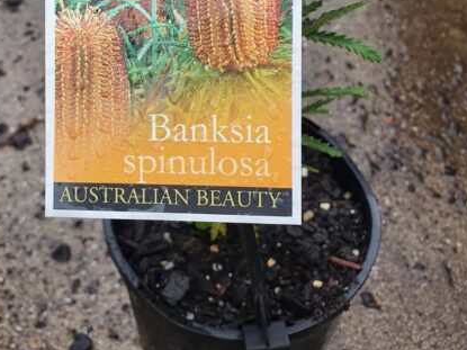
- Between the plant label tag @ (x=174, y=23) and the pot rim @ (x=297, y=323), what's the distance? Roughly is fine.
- About 15 cm.
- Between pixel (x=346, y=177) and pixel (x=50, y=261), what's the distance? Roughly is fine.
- About 19 cm.
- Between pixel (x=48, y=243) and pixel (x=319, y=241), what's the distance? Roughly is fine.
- About 19 cm.
